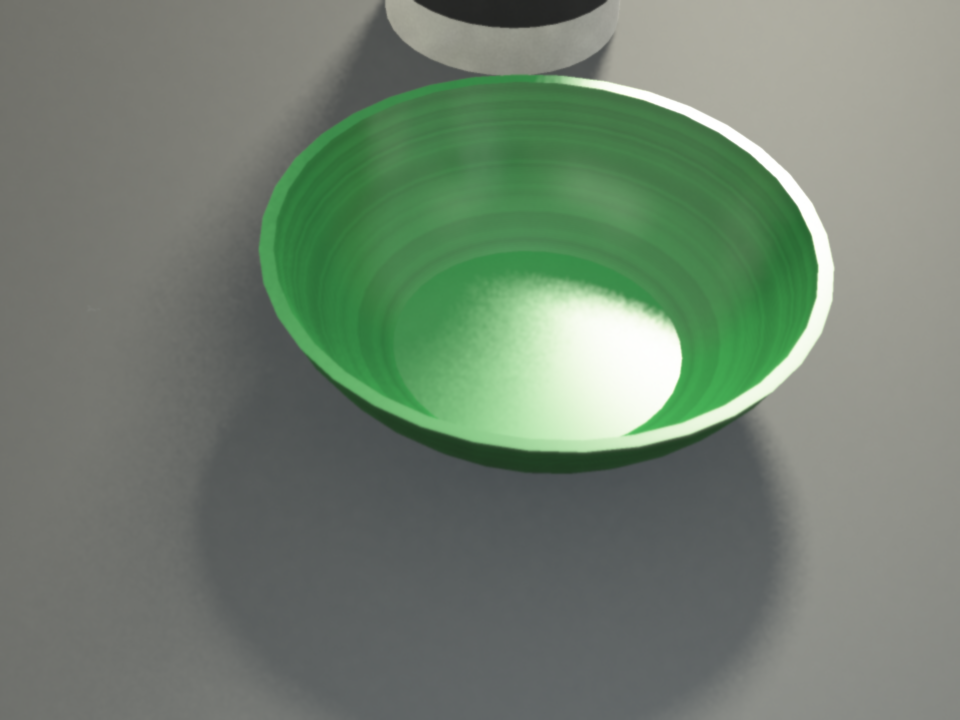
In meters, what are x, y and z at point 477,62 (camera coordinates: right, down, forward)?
(-0.001, -0.079, 0.484)

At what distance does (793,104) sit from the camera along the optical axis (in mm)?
483

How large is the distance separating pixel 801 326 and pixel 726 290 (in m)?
0.037

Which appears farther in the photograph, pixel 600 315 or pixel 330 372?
pixel 600 315

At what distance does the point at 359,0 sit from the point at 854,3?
14.0 cm

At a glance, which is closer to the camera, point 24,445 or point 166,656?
point 166,656

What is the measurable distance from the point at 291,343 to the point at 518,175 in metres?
0.069

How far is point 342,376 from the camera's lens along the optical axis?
0.354m

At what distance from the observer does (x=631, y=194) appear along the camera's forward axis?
428 millimetres

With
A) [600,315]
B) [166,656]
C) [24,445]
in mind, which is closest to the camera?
[166,656]

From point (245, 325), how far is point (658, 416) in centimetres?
9.6

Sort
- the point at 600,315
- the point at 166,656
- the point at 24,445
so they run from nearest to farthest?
the point at 166,656 → the point at 24,445 → the point at 600,315

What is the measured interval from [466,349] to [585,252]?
0.043m

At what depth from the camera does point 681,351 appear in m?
0.407

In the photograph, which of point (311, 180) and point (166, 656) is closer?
point (166, 656)

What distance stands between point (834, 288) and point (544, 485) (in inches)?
3.77

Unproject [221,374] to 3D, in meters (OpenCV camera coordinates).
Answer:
(-0.057, 0.003, 0.401)

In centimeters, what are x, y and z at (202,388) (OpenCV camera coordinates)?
(-6.0, 0.6, 39.8)

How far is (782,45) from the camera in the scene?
502 millimetres

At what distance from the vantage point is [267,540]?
1.208 feet

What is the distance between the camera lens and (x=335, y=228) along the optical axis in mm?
408

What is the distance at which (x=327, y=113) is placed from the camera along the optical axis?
47.1 cm

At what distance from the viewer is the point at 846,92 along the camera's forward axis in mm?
488
